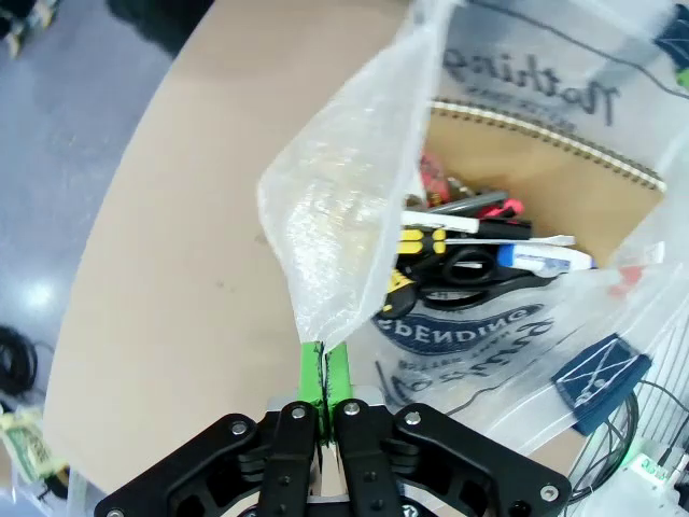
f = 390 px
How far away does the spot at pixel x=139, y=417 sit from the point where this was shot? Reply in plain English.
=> From the viewpoint of this photo, the spot at pixel x=139, y=417 is 363 mm away.
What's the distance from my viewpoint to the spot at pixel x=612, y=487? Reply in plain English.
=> The range from the camera to the spot at pixel x=612, y=487 is 443 mm.
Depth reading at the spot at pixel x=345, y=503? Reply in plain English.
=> The scene depth at the spot at pixel x=345, y=503 is 74 mm.
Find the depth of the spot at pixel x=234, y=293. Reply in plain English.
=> The distance from the camera to the spot at pixel x=234, y=293 comes out to 360 mm.
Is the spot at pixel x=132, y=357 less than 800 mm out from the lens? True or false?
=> true
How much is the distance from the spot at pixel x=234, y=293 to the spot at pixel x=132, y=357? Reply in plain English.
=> Taking depth into account, the spot at pixel x=234, y=293 and the spot at pixel x=132, y=357 are 139 mm apart.
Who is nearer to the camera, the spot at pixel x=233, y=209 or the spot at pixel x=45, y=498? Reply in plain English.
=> Of the spot at pixel x=45, y=498 and the spot at pixel x=233, y=209, the one nearer the lens is the spot at pixel x=233, y=209.
